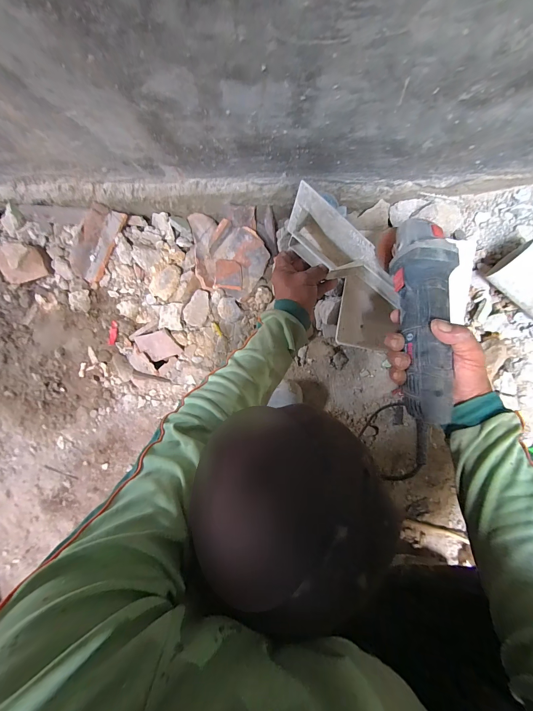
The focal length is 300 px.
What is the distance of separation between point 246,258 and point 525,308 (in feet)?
1.749

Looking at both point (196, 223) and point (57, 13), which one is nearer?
point (57, 13)

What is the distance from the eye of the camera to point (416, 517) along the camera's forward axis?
24.26 inches

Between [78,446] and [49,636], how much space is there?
62.7 cm

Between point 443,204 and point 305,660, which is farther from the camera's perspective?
point 443,204

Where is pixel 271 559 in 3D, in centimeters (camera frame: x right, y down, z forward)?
(0.5, 18.0, 26.4)

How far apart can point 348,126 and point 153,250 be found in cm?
46.5

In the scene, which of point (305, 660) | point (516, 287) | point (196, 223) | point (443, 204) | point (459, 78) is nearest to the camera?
point (305, 660)

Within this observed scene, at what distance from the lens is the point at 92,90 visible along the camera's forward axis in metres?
0.413

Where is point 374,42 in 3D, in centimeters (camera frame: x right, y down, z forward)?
(11.8, -34.1, 32.5)

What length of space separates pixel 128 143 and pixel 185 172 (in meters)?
0.111

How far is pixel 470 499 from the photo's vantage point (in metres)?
0.327

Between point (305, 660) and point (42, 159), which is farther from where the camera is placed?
point (42, 159)

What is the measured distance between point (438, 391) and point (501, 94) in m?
0.386

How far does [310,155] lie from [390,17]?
0.221m

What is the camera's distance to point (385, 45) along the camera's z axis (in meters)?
0.327

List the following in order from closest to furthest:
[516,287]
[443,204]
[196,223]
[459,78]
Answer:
[459,78]
[516,287]
[443,204]
[196,223]

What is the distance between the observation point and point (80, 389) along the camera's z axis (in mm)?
706

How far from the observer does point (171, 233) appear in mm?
681

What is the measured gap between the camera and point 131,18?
0.317m

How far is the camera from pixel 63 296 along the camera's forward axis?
0.716m

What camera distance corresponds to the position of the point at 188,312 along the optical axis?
0.674 metres

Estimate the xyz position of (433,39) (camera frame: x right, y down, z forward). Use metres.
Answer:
(0.179, -0.337, 0.318)
